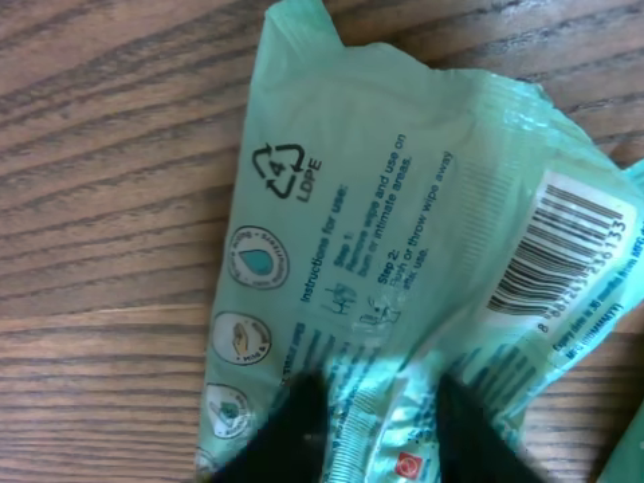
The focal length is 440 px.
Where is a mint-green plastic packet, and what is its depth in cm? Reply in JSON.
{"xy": [403, 230], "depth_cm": 7.5}
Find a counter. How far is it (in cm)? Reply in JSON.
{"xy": [81, 121], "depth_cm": 9.6}
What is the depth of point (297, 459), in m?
0.067
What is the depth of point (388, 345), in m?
0.084
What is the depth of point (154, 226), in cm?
10.5
